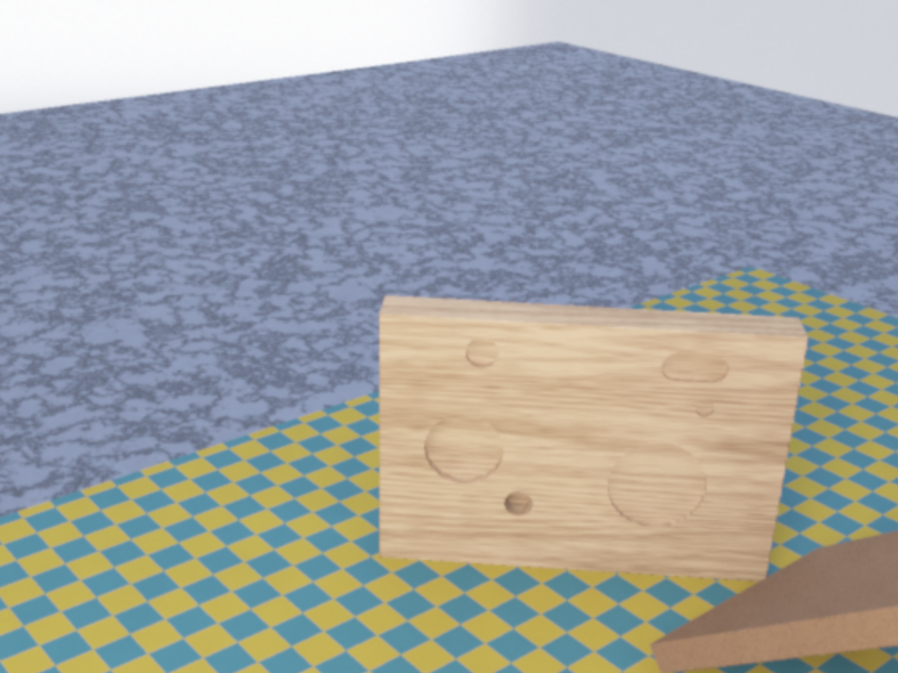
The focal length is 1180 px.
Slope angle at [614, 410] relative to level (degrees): 90°
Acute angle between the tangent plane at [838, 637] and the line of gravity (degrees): 0°
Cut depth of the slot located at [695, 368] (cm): 0.4 cm
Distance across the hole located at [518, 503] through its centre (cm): 1.5 cm
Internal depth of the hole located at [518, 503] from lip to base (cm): 1.2 cm
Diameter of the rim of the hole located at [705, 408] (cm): 0.9 cm
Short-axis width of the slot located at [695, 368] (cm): 1.5 cm
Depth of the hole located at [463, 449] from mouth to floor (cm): 0.6 cm
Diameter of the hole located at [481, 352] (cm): 1.6 cm
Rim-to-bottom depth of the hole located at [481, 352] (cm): 0.3 cm
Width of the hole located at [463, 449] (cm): 4.0 cm
